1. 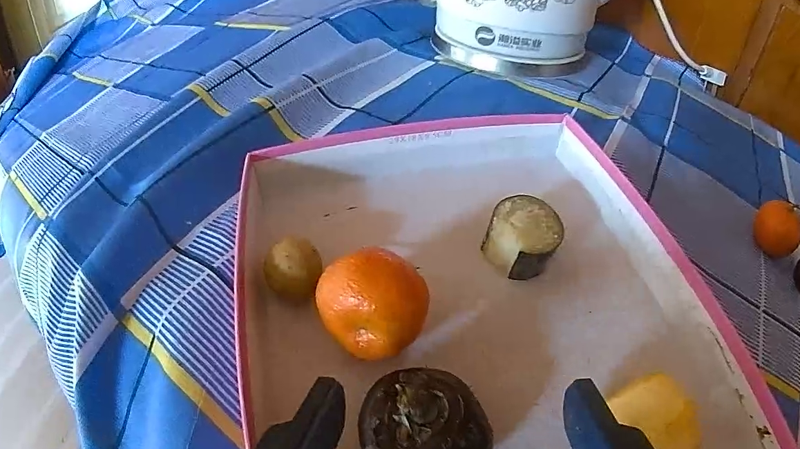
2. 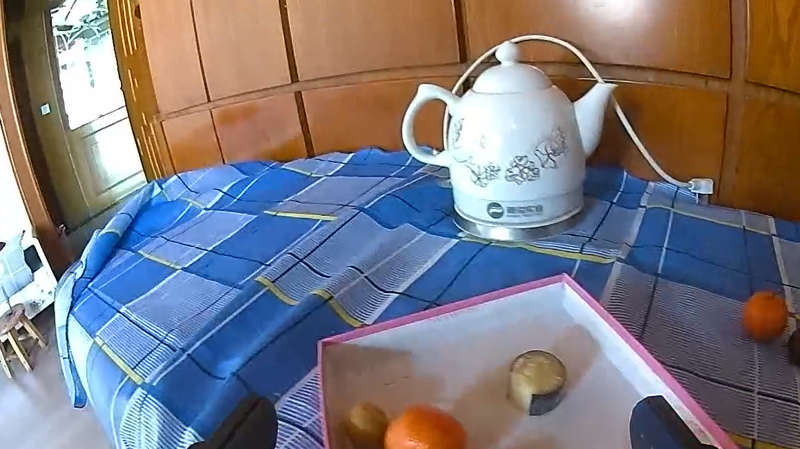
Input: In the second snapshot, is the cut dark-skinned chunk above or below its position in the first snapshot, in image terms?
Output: below
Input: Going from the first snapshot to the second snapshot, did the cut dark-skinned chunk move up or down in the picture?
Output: down
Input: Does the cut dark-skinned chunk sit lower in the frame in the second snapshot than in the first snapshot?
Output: yes
